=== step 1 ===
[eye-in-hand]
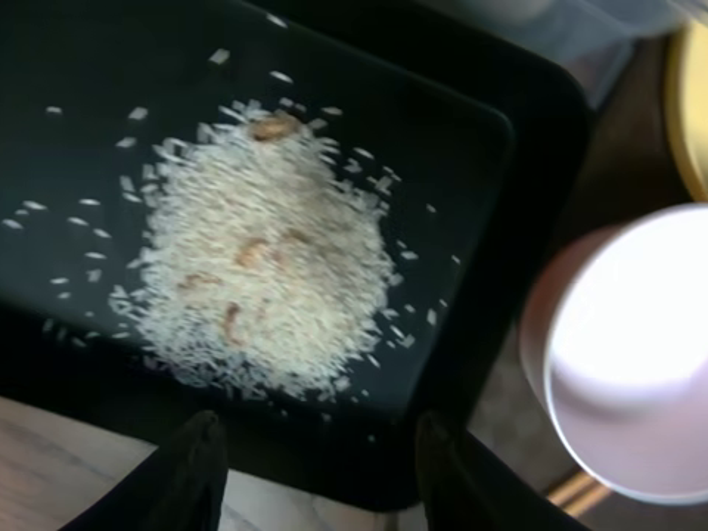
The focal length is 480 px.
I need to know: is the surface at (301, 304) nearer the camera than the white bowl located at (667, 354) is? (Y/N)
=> Y
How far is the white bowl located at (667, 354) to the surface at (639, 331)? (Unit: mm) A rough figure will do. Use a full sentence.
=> The estimated distance from the surface at (639, 331) to the white bowl located at (667, 354) is 19 mm.
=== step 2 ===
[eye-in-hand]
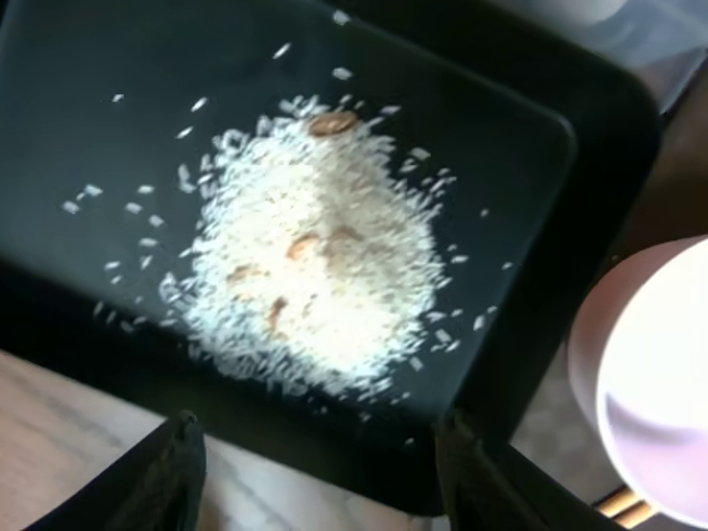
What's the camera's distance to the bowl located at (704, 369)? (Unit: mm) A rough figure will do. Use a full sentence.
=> From the look of it, the bowl located at (704, 369) is 238 mm from the camera.
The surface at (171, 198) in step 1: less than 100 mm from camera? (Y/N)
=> N
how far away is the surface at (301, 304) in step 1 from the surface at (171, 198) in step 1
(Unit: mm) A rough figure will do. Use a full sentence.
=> The segment joining the surface at (171, 198) in step 1 and the surface at (301, 304) in step 1 has a length of 73 mm.
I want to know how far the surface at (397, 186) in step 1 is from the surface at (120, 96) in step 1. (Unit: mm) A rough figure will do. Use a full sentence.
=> Going straight from the surface at (397, 186) in step 1 to the surface at (120, 96) in step 1 covers 125 mm.
